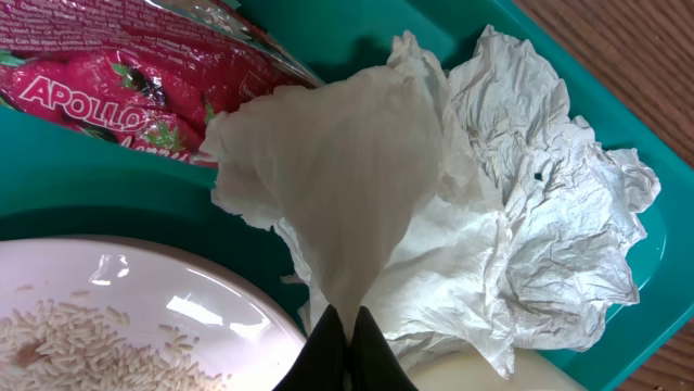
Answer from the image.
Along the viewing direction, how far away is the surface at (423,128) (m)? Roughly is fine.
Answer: About 0.11 m.
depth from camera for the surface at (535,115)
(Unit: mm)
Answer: About 123 mm from the camera.
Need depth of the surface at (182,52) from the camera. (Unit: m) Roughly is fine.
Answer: It's roughly 0.10 m from the lens.
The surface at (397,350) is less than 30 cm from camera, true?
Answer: Yep
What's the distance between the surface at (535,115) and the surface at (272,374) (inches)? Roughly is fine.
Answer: About 6 in.
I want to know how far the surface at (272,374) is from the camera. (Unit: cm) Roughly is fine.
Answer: The surface at (272,374) sits about 15 cm away.
